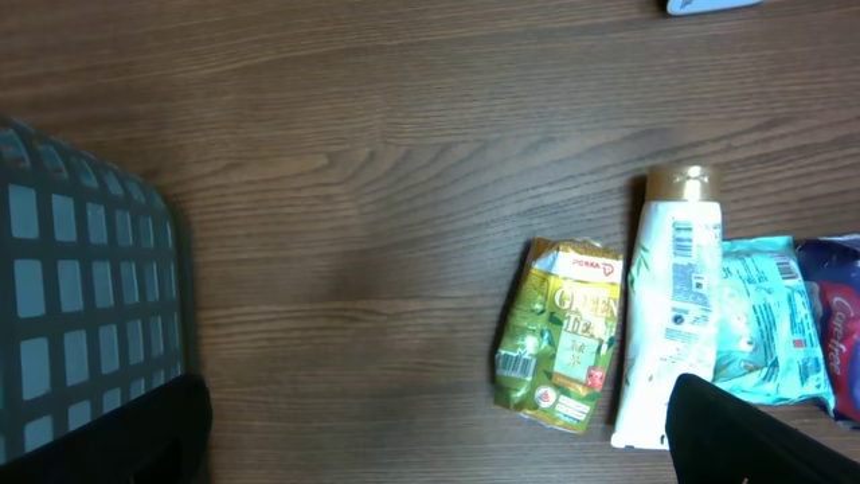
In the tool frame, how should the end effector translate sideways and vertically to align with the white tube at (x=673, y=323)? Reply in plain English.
The sideways and vertical offset from the gripper's axis to the white tube at (x=673, y=323) is 17.3 centimetres right and 11.4 centimetres down.
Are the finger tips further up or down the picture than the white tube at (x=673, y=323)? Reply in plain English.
In the picture, the finger tips appear further down.
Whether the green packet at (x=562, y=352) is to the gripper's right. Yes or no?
yes
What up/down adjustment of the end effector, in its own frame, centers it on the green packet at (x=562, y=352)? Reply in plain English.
The up/down move of the end effector in its own frame that lines it up with the green packet at (x=562, y=352) is 13.6 centimetres down.
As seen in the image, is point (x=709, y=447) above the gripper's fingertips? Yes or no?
No.
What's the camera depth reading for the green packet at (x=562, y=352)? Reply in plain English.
The distance from the camera to the green packet at (x=562, y=352) is 31.3 centimetres.
